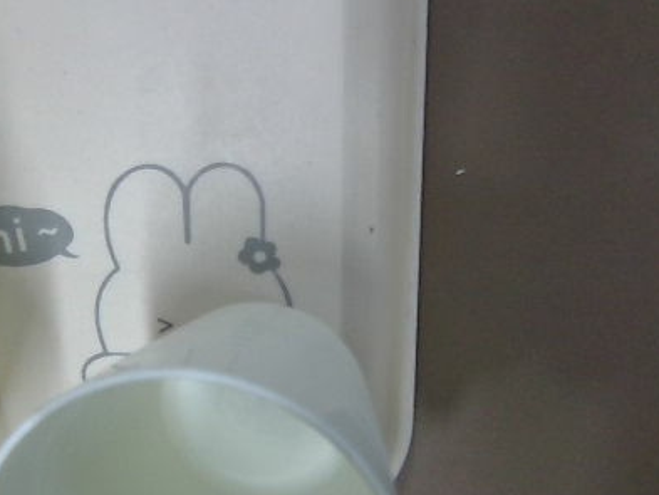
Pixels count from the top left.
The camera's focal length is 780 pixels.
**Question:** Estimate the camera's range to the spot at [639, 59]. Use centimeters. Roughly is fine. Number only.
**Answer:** 19

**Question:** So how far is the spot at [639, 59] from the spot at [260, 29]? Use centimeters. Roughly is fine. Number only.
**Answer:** 9

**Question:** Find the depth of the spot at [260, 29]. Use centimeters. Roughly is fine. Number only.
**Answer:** 19

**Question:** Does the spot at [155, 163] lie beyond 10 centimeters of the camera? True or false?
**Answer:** True.

